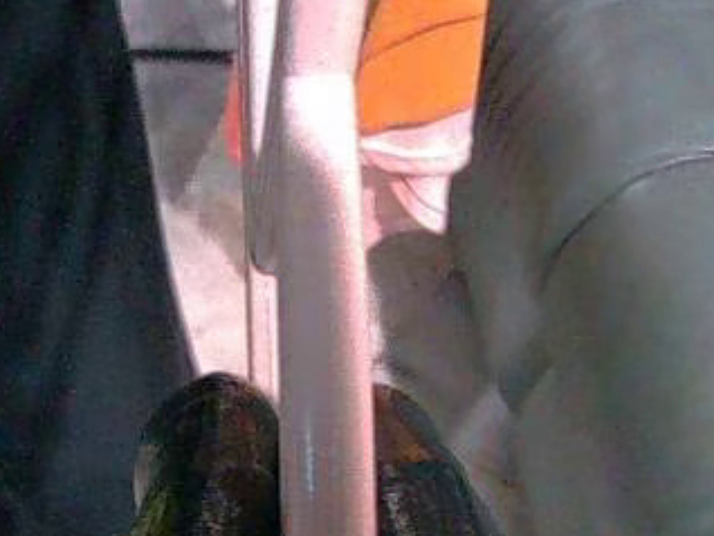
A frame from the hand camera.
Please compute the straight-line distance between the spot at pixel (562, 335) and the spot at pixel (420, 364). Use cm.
34.9
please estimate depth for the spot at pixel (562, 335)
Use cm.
60.0
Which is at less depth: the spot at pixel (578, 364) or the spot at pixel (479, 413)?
spot at pixel (578, 364)
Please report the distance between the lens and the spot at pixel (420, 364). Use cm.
93.8
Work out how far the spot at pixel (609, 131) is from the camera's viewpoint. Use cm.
58.7
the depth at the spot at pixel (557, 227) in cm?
60.5
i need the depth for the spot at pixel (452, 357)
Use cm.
94.5
